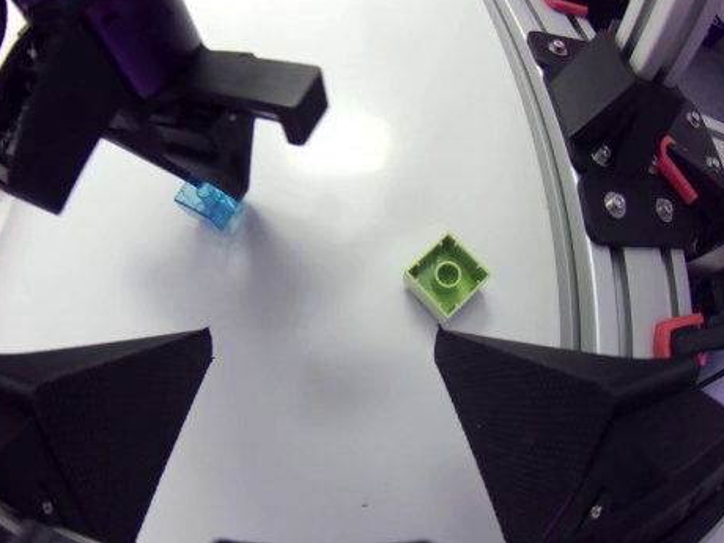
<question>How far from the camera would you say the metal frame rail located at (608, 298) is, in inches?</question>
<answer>5.7</answer>
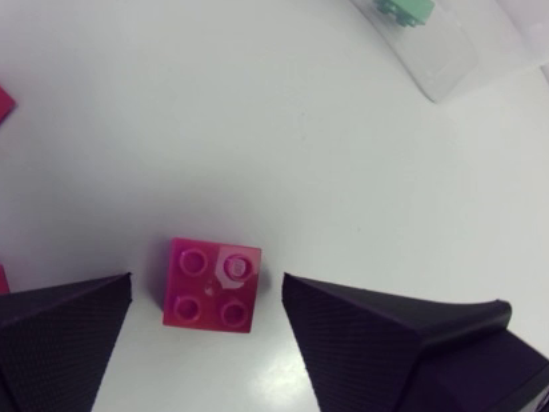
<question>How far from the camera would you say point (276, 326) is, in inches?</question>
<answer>4.9</answer>
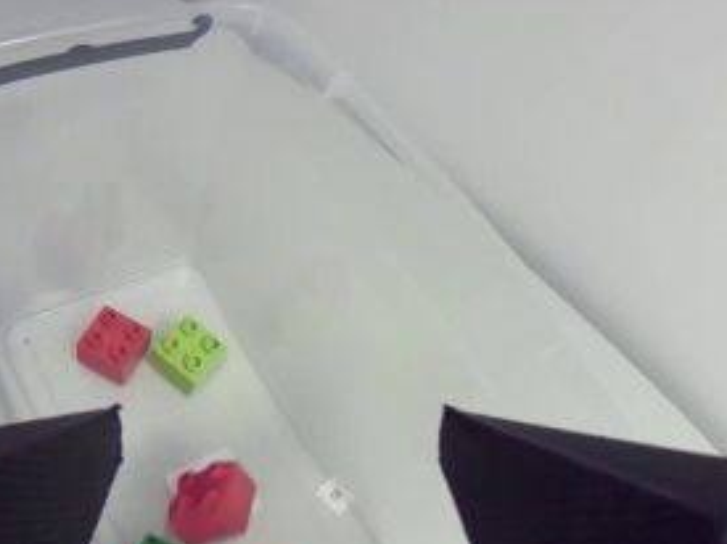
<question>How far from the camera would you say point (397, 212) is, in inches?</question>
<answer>9.1</answer>
